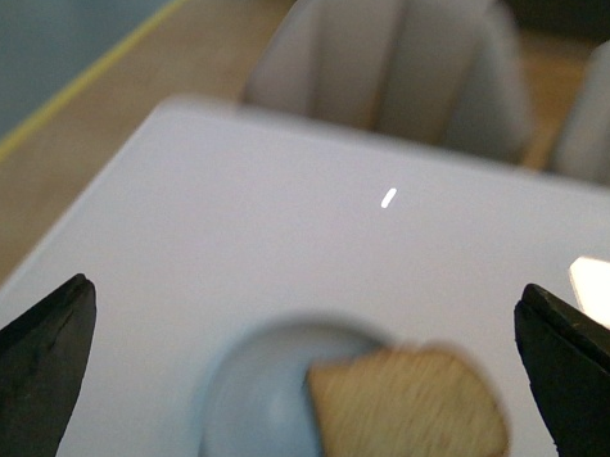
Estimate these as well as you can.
| distance, fingertips to the plate near column 257, row 405 | 0.351 meters. |
| the bread near column 405, row 426 L/R of the jaws | Right. |
| jaw tips to the bread near column 405, row 426 forward along the gripper's axis | 0.159 meters. |
